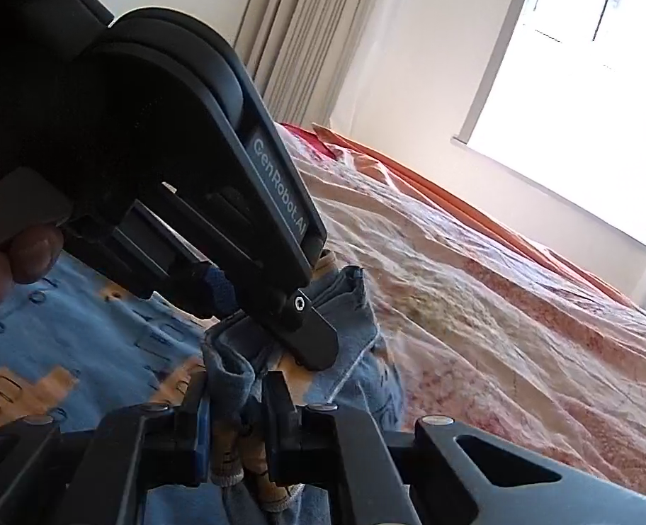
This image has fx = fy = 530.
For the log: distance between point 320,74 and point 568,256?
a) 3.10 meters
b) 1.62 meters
b)
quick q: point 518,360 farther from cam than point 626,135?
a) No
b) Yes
a)
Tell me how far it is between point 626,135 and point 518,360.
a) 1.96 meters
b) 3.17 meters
b)
